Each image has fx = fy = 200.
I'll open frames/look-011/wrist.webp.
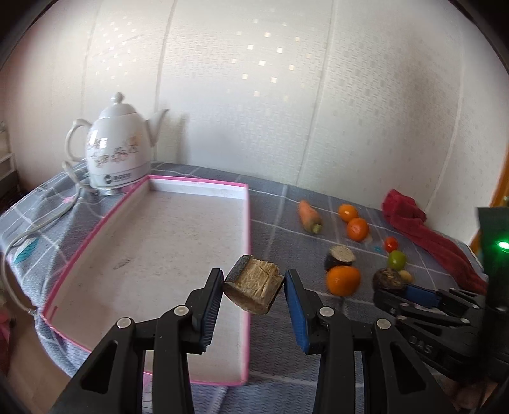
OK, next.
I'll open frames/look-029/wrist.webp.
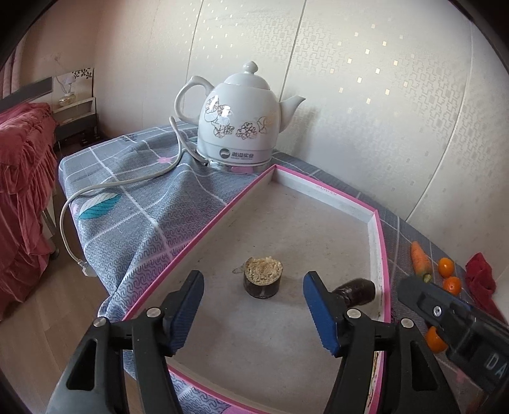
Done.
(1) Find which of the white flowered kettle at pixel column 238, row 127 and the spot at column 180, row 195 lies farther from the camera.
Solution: The white flowered kettle at pixel column 238, row 127.
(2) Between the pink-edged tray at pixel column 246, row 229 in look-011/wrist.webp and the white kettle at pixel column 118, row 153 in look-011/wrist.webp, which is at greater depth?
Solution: The white kettle.
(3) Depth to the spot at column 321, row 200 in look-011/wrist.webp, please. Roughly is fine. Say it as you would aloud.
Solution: Four hundred seven millimetres.
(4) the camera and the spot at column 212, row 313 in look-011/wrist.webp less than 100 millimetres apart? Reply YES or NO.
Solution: YES.
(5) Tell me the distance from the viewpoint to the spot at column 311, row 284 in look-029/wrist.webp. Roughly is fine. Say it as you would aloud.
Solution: One hundred three millimetres.
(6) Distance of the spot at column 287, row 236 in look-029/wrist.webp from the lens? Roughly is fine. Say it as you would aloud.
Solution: Two hundred twenty-nine millimetres.
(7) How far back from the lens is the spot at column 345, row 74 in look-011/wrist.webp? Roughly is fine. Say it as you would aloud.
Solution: Two hundred ninety-one millimetres.
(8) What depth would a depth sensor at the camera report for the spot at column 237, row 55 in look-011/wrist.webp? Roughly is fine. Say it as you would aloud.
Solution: Three hundred eleven millimetres.
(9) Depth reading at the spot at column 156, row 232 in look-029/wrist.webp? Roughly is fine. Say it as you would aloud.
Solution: One hundred sixty-one millimetres.
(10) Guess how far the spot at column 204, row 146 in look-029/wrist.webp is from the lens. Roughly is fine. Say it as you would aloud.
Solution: Three hundred sixteen millimetres.
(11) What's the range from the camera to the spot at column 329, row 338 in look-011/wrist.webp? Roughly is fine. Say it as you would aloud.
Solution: Sixty millimetres.
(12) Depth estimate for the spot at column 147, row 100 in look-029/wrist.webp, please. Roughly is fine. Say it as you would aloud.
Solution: Seven hundred seventeen millimetres.
